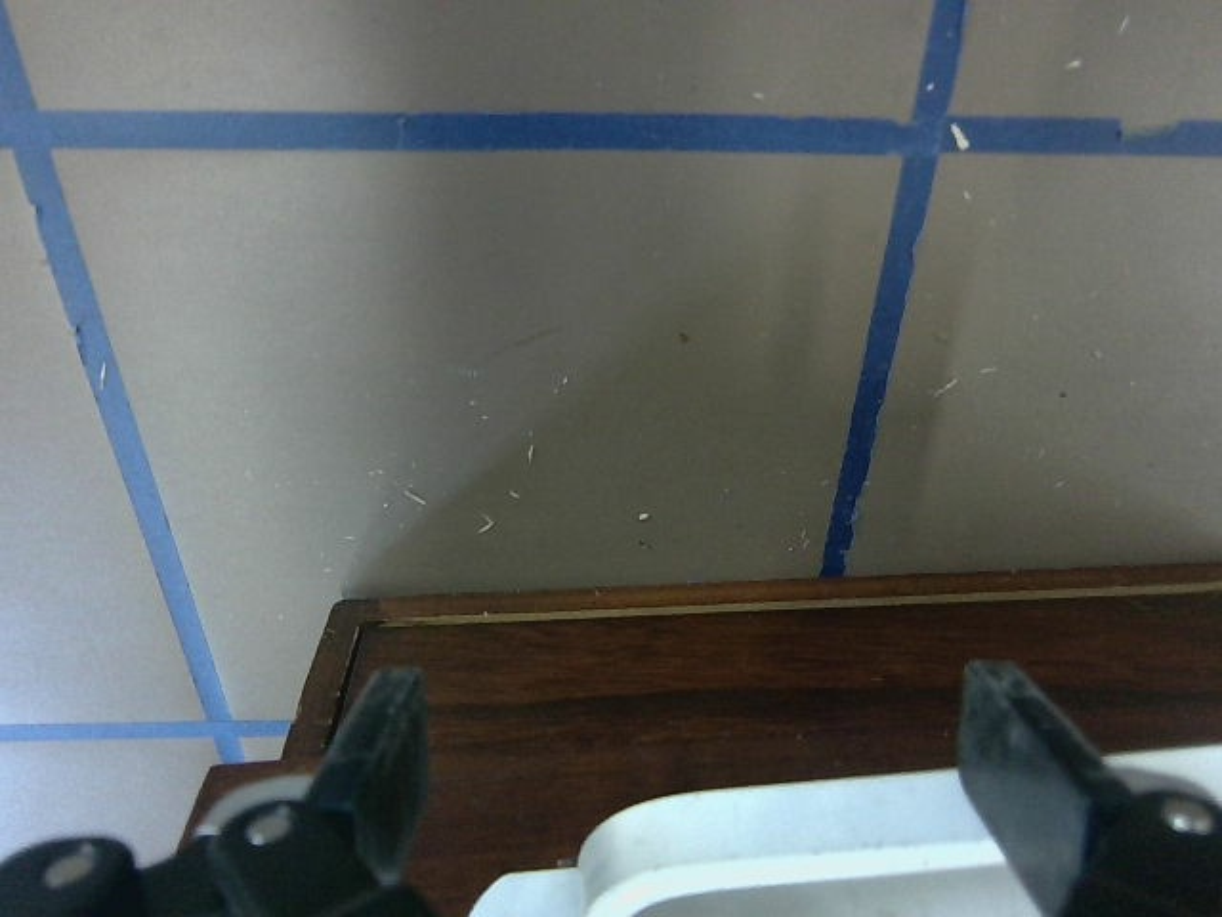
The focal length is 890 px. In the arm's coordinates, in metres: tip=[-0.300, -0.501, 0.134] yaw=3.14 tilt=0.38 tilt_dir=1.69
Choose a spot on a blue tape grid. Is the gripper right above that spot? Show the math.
Blue tape grid: at (31, 132)
Going straight down, the gripper lands at: (647, 335)
Gap right in the picture: about -0.160 m
Gap up in the picture: about 0.067 m
Picture right, in the arm's axes = (cos(yaw), sin(yaw)) = (cos(3.14), sin(3.14)) = (-1.000, 0.002)
Picture up, in the arm's axes = (-sin(yaw), cos(yaw)) = (-0.002, -1.000)
Move = gap right * picture right + gap up * picture up = -0.160 * (-1.000, 0.002) + 0.067 * (-0.002, -1.000) = (0.160, -0.067) m
Target = tip + move = (-0.300, -0.501) + (0.160, -0.067) = (-0.140, -0.568) m
Length of the move = sqrt(0.160^2 + (-0.067)^2) = 0.173 m
Lined up (within 0.02 m)? 0.173 >= 0.02, so no
